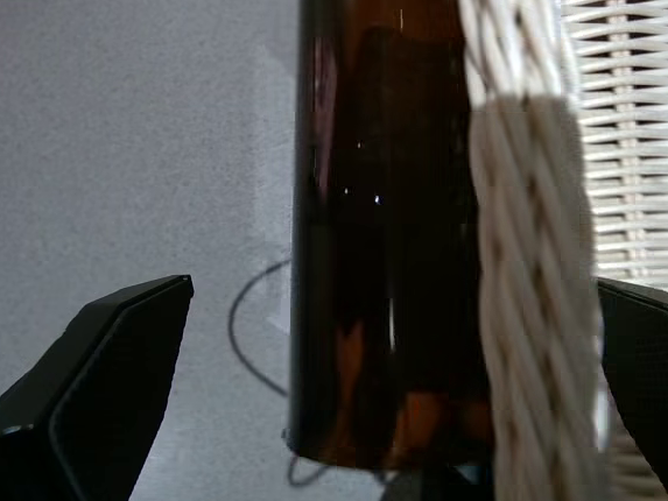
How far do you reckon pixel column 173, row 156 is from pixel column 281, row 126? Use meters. 0.128 meters
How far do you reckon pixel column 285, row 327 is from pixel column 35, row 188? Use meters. 0.342 meters
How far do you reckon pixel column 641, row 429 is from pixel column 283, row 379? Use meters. 0.412 meters
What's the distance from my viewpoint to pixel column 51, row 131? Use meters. 0.536 meters
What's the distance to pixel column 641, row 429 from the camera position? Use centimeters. 8.8 centimeters
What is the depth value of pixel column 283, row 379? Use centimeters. 47.2 centimeters
